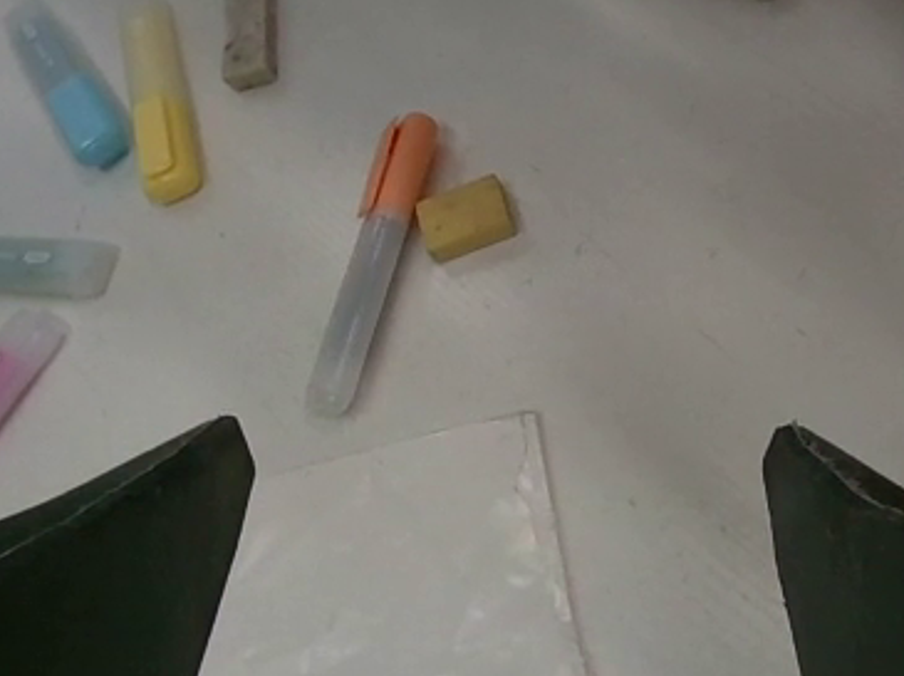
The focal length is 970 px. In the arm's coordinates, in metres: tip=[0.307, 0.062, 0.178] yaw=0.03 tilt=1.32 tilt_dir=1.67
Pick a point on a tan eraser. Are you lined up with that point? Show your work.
Tan eraser: at (251, 65)
Where the gripper would land if lowered vertically: (653, 614)
Error right in the image ≈ -0.160 m
Error up in the image ≈ 0.229 m
Image right, in the arm's axes = (cos(yaw), sin(yaw)) = (cos(0.03), sin(0.03)) = (1.000, 0.030)
Image up, in the arm's axes = (-sin(yaw), cos(yaw)) = (-0.030, 1.000)
Move = error right · image right + error up · image up = -0.160 · (1.000, 0.030) + 0.229 · (-0.030, 1.000) = (-0.167, 0.224) m
Target = tip + move = (0.307, 0.062) + (-0.167, 0.224) = (0.140, 0.286) m
Length of the move = √((-0.167)² + 0.224²) = 0.279 m
Lined up (within 0.02 m)? 0.279 ≥ 0.02, so no
